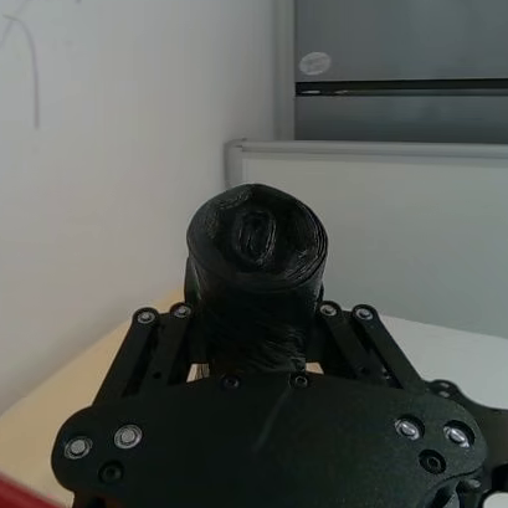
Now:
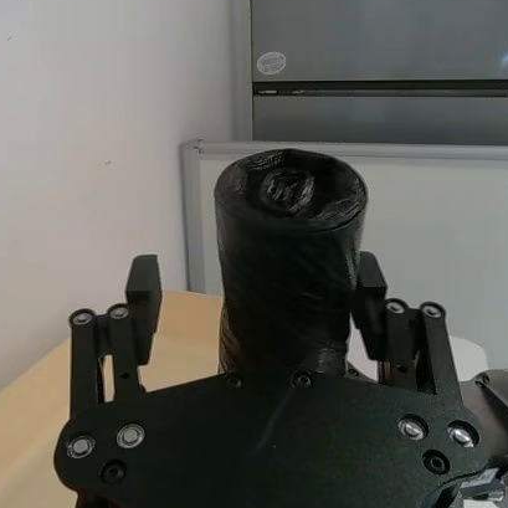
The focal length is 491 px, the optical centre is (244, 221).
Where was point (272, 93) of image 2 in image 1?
[315, 93]
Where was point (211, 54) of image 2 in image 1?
[255, 55]
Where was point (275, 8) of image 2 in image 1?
[318, 9]
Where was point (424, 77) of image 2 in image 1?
[469, 76]
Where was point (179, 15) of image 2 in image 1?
[225, 18]
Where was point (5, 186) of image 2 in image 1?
[64, 180]
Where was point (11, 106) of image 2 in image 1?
[70, 105]
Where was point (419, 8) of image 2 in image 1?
[465, 6]
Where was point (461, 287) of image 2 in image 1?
[505, 287]
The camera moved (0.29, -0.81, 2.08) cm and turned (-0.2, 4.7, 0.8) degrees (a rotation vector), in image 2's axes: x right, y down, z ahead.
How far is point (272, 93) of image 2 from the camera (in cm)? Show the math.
Match in image 1: (315, 93)
Lens distortion: small
With the camera's turn undone = (315, 93) rotated by (0.2, -4.7, -0.8) degrees = (273, 92)
Parallax in x = 273 - 272 = 1 px, too small to triangulate
Depth: about 111.1 cm
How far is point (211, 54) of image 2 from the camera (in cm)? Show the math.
Match in image 1: (255, 55)
Lens distortion: small
With the camera's turn undone = (255, 55) rotated by (0.2, -4.7, -0.8) degrees = (212, 53)
Parallax in x = 212 - 211 = 1 px, too small to triangulate
Depth: about 94.7 cm
